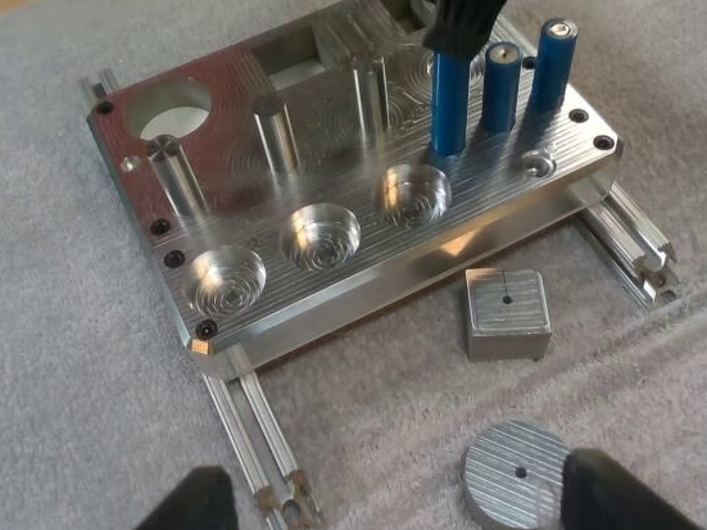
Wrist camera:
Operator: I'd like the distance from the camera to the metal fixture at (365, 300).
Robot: The metal fixture at (365, 300) sits about 396 millimeters away.
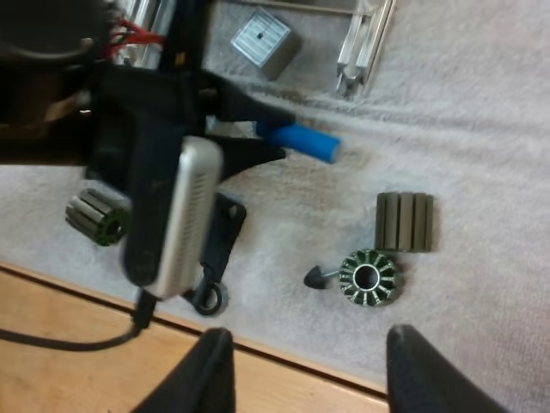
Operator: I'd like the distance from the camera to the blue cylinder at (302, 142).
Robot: The blue cylinder at (302, 142) sits about 361 millimeters away.
